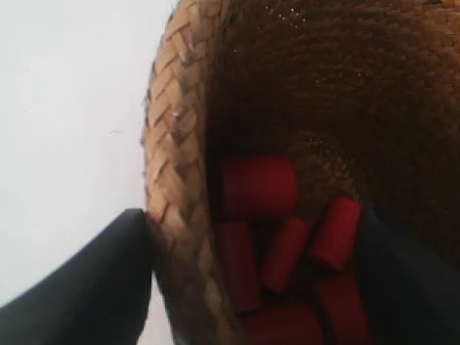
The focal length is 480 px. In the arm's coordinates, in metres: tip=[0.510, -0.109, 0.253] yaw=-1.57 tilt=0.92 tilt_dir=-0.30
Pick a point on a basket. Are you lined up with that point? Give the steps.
Basket: at (445, 48)
Spot straight below the gripper: (115, 331)
Gap right in the image ≈ 0.145 m
Gap up in the image ≈ 0.141 m
Image right, in the arm's axes = (cos(yaw), sin(yaw)) = (cos(-1.57), sin(-1.57)) = (0.001, -1.000)
Image up, in the arm's axes = (-sin(yaw), cos(yaw)) = (1.000, 0.001)
Move = gap right · image right + gap up · image up = 0.145 · (0.001, -1.000) + 0.141 · (1.000, 0.001) = (0.141, -0.145) m
New position = tip + move = (0.510, -0.109) + (0.141, -0.145) = (0.651, -0.254) m
Length of the move = √(0.141² + (-0.145)²) = 0.202 m
Lined up (within 0.02 m)? 0.202 ≥ 0.02, so no
